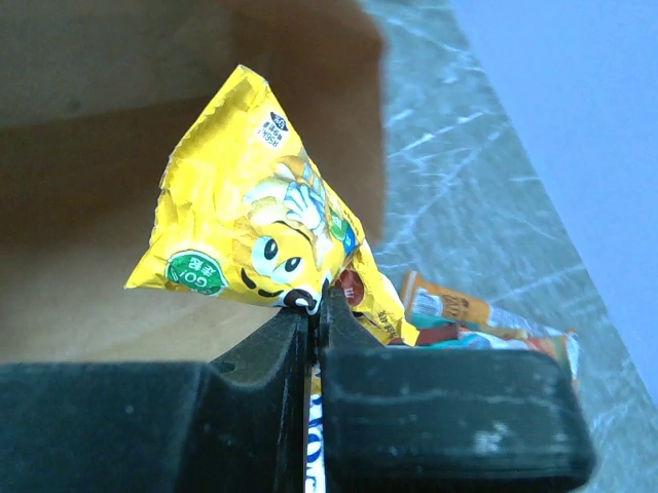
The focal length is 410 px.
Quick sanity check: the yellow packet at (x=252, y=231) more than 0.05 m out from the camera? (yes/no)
Yes
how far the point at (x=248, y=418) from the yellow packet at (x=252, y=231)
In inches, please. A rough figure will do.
Close to 3 in.
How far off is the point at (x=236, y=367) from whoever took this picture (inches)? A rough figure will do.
Close to 3 in.
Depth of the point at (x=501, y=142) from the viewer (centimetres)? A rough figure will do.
Depth: 57 cm.
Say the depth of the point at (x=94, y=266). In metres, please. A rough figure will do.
Looks like 0.33 m.
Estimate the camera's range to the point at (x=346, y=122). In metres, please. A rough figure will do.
0.46 m or so.
